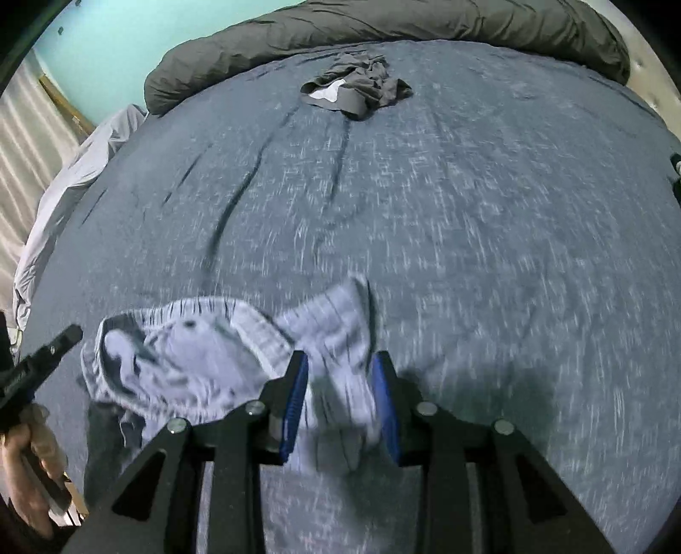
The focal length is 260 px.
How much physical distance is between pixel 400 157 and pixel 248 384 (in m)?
0.239

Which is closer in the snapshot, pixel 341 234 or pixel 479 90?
pixel 341 234

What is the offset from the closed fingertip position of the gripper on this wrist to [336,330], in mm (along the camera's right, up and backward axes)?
(-4, 12, -39)

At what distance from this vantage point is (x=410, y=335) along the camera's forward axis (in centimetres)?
16.5

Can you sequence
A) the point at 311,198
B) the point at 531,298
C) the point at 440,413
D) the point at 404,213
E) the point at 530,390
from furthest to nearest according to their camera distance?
the point at 311,198
the point at 404,213
the point at 531,298
the point at 530,390
the point at 440,413

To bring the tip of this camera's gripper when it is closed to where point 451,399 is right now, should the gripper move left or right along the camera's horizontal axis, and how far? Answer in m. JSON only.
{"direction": "right", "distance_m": 0.067}

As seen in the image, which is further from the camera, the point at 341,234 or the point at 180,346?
the point at 341,234

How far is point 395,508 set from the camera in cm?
11.4

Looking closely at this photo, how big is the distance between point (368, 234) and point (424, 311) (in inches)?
2.93

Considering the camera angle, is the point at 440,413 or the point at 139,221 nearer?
the point at 440,413

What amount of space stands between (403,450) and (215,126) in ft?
1.840

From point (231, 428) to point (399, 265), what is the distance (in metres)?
0.152

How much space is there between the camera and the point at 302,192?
0.781 ft

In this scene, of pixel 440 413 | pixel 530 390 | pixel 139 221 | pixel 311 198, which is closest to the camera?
pixel 440 413

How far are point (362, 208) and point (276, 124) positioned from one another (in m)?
0.243

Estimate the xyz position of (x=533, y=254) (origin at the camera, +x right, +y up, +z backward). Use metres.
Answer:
(0.147, 0.030, -0.159)

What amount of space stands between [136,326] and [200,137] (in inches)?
15.52

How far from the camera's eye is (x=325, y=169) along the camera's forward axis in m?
0.245

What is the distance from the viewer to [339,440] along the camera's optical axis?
0.467ft

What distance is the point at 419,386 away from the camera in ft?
0.495

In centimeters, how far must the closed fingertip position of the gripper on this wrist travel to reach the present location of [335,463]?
6.9

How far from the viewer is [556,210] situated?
166 millimetres

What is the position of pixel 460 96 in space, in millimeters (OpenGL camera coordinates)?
(175, 287, -271)

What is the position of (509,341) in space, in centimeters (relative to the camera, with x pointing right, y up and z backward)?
(11.1, -3.2, -14.4)

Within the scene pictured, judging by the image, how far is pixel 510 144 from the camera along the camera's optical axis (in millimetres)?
209

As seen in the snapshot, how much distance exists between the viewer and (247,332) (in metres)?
0.178

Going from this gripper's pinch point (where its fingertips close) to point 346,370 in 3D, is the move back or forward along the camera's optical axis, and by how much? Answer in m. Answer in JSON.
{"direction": "forward", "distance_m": 0.029}
